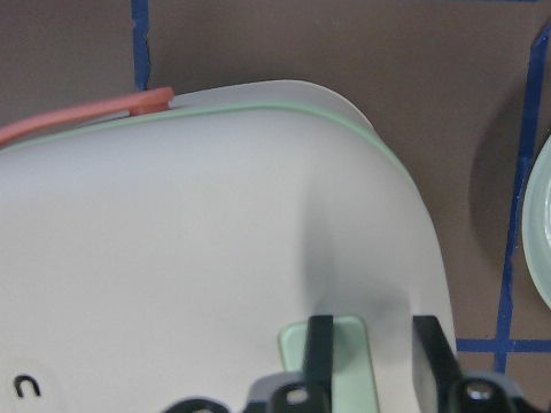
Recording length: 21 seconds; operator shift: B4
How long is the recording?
The recording is 21 seconds long.
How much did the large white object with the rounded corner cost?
The photo can't tell that.
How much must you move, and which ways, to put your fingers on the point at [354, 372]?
Left 0.2 inches, down 0.4 inches and forward 0.3 inches.
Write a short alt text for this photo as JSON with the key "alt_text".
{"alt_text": "Close view of a large white object with a rounded corner on a brown surface marked with blue tape"}
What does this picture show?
It shows a large white object with a rounded corner, a pale green rectangular piece and a red-orange strip, with dark gripper fingers at the bottom, over a brown surface with blue tape lines.
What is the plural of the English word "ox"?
Oxen
